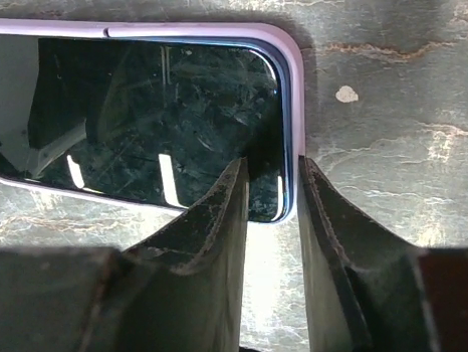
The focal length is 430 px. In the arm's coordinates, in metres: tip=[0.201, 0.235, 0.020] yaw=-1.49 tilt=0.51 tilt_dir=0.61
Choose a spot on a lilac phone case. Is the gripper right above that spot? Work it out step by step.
Lilac phone case: at (257, 35)
Going straight down, the gripper lands at: (272, 168)
Offset right in the image: about -0.005 m
Offset up in the image: about 0.046 m
Image right, in the arm's axes = (cos(yaw), sin(yaw)) = (cos(-1.49), sin(-1.49)) = (0.081, -0.997)
Image up, in the arm's axes = (-sin(yaw), cos(yaw)) = (0.997, 0.081)
Move = offset right * image right + offset up * image up = -0.005 * (0.081, -0.997) + 0.046 * (0.997, 0.081) = (0.045, 0.009) m
Goal = tip + move = (0.201, 0.235) + (0.045, 0.009) = (0.246, 0.244) m
Length of the move = sqrt(0.045^2 + 0.009^2) = 0.046 m
Lined up (within 0.02 m)? 0.046 >= 0.02, so no
